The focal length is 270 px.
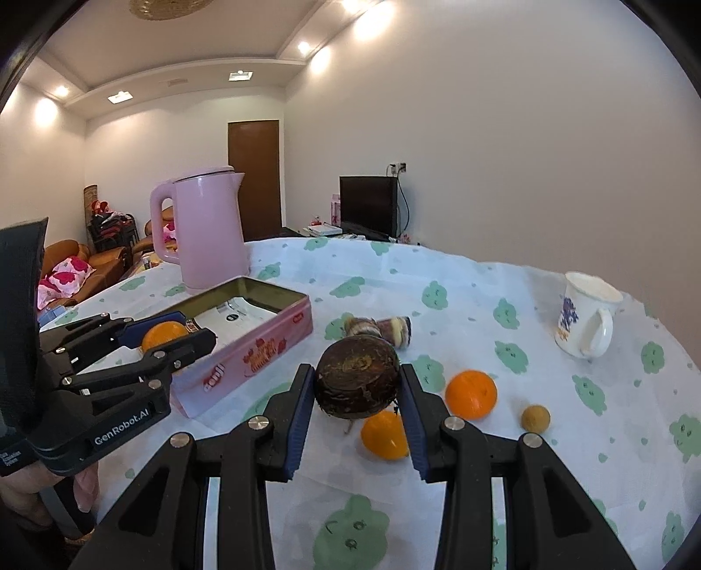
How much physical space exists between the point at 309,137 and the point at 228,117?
172.3cm

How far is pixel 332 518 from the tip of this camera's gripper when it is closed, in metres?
0.105

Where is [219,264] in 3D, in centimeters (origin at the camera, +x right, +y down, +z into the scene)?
(-24.2, -6.9, 43.9)

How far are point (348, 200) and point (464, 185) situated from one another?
3.698 feet

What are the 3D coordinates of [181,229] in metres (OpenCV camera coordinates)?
(-0.313, -0.133, 0.402)

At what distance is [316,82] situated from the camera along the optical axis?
8.193 ft

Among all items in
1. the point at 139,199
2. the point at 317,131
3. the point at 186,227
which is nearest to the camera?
the point at 186,227

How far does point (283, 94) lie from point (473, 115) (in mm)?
3884

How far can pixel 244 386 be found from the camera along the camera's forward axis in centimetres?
24.5

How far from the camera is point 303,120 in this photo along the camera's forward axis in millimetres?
2986

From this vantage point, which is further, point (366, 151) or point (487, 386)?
point (366, 151)

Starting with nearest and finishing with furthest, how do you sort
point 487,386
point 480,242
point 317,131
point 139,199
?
point 487,386, point 480,242, point 317,131, point 139,199

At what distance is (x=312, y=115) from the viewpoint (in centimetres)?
277.4

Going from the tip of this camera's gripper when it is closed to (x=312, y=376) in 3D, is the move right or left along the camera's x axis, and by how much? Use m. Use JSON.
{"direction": "left", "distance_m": 0.019}

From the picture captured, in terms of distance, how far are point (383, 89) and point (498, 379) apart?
2.284 m

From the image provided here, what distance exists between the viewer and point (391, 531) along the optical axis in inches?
4.84

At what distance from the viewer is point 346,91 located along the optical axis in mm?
2064

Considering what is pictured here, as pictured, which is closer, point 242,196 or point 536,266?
point 536,266

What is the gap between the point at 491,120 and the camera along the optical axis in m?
1.071

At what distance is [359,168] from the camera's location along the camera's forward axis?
222.5cm

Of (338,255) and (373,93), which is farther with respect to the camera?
(373,93)

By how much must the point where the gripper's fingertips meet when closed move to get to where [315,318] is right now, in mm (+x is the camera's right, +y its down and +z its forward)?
(-55, -14, 242)

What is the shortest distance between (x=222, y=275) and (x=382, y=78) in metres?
2.179

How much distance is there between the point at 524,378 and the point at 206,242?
515 millimetres

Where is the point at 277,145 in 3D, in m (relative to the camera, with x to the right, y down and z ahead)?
(-1.290, -2.624, 3.818)

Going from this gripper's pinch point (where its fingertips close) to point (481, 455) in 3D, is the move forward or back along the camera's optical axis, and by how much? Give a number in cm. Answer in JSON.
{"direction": "back", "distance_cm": 7.0}

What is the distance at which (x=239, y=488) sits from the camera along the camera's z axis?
49mm
